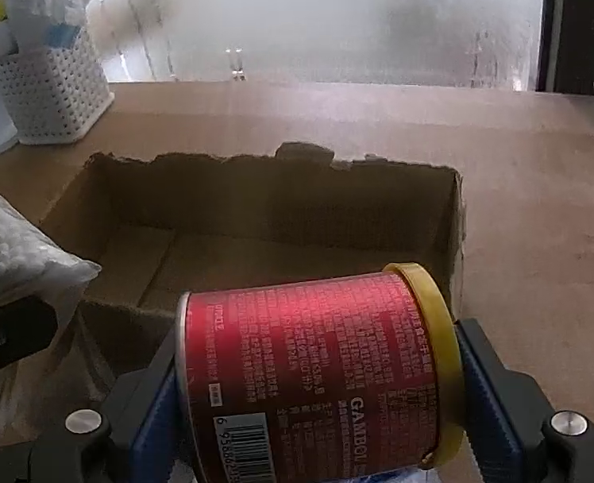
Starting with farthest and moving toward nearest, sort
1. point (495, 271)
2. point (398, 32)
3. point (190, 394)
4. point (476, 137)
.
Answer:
point (398, 32)
point (476, 137)
point (495, 271)
point (190, 394)

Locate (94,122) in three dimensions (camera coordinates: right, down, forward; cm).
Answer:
(-22.2, -12.4, 48.9)

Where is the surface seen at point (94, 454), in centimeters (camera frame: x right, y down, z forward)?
(-3.5, 3.6, 7.3)

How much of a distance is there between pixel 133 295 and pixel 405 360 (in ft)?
0.84

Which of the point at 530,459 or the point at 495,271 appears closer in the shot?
the point at 530,459

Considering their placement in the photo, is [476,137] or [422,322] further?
[476,137]

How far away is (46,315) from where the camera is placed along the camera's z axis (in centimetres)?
14.5

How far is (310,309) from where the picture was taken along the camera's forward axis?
0.11 metres

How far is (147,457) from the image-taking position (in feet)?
0.26

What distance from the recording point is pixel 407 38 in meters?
0.49

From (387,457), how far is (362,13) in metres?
0.48

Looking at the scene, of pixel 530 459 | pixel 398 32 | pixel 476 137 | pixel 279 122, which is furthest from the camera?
pixel 398 32

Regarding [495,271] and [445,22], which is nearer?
[495,271]

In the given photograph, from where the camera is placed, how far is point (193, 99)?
1.639ft

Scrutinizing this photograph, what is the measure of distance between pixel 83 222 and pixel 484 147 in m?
0.32

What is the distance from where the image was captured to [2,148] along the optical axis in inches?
18.99

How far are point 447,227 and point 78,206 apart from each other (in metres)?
0.24

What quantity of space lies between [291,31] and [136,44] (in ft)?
0.71

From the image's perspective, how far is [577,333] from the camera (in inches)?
9.73

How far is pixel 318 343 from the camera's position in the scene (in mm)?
100

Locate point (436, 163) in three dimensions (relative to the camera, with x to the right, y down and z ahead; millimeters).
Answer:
(109, -60, 369)

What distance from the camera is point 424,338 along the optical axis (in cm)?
9.9

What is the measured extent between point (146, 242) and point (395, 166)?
0.620ft
